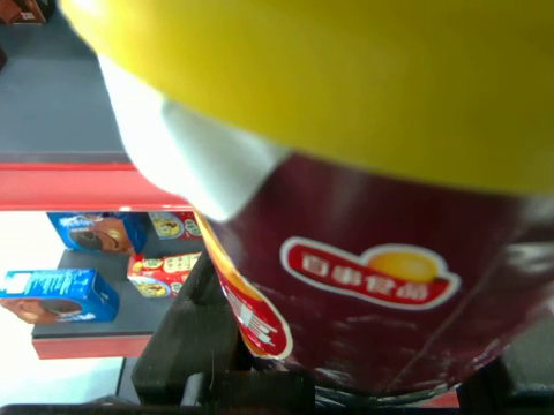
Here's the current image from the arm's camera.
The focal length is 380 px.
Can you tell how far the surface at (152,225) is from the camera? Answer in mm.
I'd say 662 millimeters.
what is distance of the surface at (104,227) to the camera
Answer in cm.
It's about 63 centimeters away.
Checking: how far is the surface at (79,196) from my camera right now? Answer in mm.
Around 305 millimeters.
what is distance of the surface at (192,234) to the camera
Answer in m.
About 0.65 meters.
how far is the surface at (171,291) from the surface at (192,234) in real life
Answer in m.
Around 0.10 meters, point to point.
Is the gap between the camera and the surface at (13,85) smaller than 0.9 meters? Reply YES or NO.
YES
